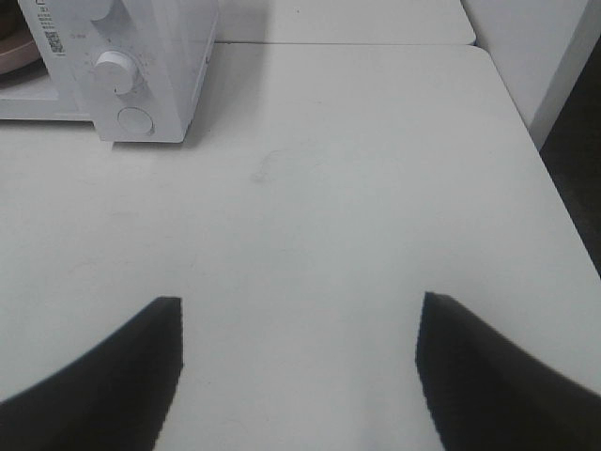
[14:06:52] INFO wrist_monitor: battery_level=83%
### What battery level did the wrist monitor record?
The wrist monitor recorded a battery level of 83%.

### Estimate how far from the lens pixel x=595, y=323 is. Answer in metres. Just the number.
0.401

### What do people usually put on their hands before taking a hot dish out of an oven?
Oven gloves

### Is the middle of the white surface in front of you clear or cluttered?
Clear

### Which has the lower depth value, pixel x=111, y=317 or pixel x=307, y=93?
pixel x=111, y=317

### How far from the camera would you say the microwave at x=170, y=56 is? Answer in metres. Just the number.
0.467

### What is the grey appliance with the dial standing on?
It is standing on a white surface.

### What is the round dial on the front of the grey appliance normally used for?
Turning to adjust a setting

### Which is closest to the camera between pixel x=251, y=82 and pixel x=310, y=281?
pixel x=310, y=281

